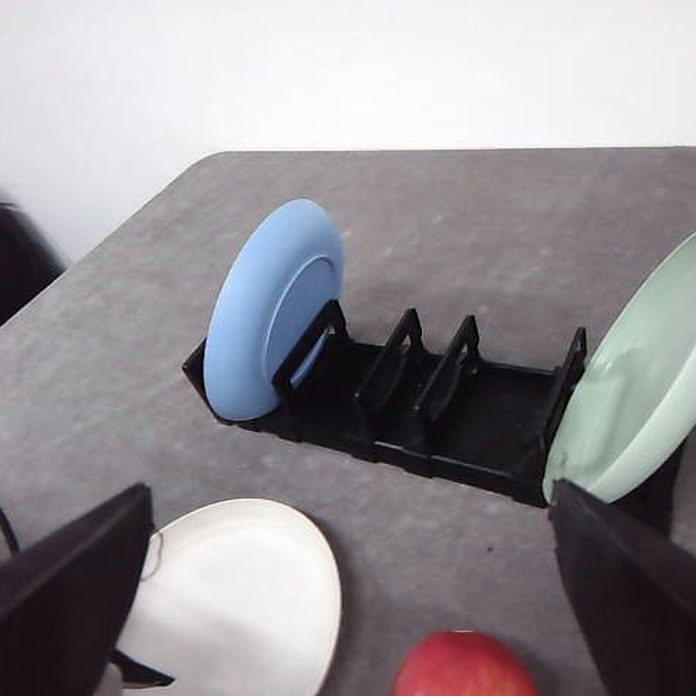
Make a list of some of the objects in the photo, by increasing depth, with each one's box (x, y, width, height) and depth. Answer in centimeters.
1. red apple: [393, 631, 143, 65]; 34.8 cm
2. white plate: [119, 499, 222, 197]; 48.9 cm
3. blue plate: [204, 199, 140, 221]; 50.7 cm
4. black dish rack: [183, 300, 500, 231]; 54.3 cm

